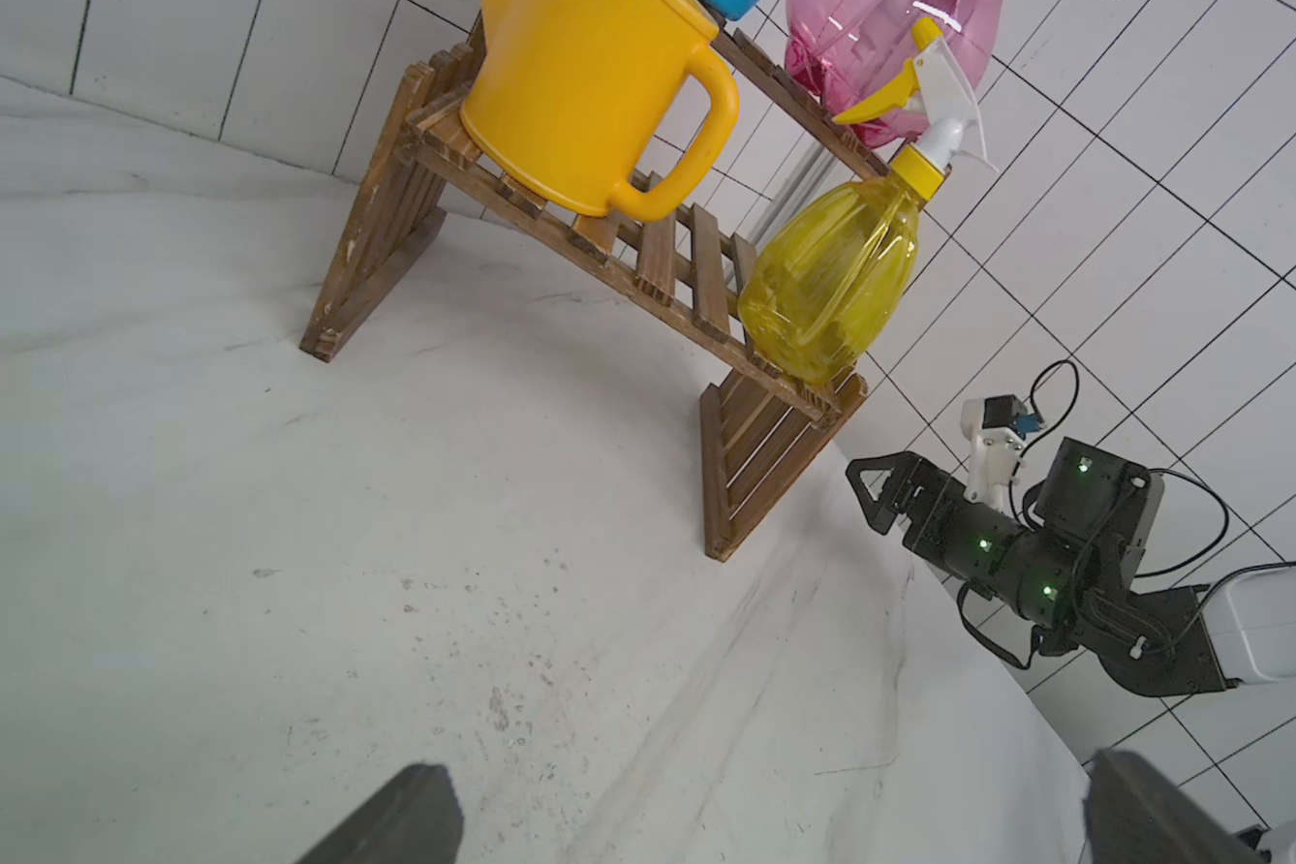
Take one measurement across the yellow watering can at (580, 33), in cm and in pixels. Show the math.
True size ≈ 11.6 cm
Edges: (486, 32), (715, 35)
Size in the image = √((715 − 486)² + (35 − 32)²) = 229 px
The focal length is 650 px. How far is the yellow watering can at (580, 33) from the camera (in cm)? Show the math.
Depth = focal length × true size / size in the image = 650 × 11.6 / 229 = 32.9 cm
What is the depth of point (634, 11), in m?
0.31
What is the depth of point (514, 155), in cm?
32.7
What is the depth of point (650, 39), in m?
0.32
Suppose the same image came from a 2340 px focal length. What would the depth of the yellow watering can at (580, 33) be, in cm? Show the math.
Depth = focal length × true size / size in the image = 2340 × 11.6 / 229 = 118.5 cm
